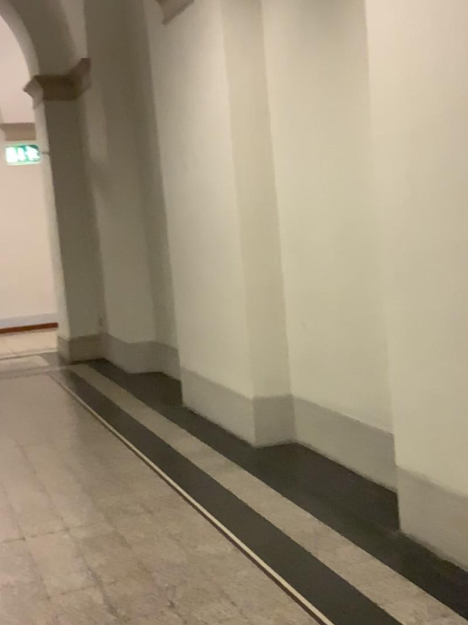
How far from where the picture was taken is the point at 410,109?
3.59m

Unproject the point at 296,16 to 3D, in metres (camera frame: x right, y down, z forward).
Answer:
(0.32, -1.54, 4.88)

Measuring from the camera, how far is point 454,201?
3.37m

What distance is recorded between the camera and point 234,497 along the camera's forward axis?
4.75 metres

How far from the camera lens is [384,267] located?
3.99 meters

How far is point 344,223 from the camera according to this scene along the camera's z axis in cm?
494

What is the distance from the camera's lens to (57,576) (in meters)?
3.91

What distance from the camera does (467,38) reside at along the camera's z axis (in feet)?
10.4

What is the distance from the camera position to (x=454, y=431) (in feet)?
11.6

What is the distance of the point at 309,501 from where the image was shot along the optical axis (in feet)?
15.0
